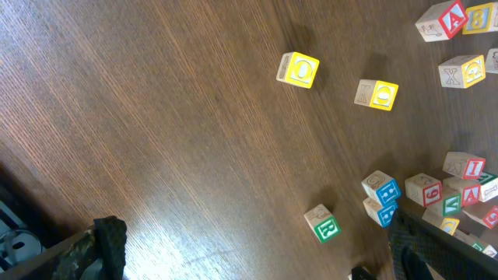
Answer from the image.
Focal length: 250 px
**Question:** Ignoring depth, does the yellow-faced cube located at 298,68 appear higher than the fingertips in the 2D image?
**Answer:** Yes.

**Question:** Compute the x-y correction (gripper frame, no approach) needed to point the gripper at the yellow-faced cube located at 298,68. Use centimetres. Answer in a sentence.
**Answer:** Move the gripper 5.0 cm to the right and 2.5 cm up.

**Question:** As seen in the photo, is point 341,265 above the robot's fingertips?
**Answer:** No.

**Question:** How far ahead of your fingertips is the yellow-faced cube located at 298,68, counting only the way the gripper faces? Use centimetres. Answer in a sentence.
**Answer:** The approach-axis offset between the TCP and the yellow-faced cube located at 298,68 is 19.3 cm.

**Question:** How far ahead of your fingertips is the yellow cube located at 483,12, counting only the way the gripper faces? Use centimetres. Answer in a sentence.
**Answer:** The remaining forward travel before the fingers are even with the yellow cube located at 483,12 is 26.1 cm.

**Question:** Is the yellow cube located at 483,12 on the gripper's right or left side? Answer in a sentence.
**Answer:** With respect to the fingers, the yellow cube located at 483,12 is located on the right.

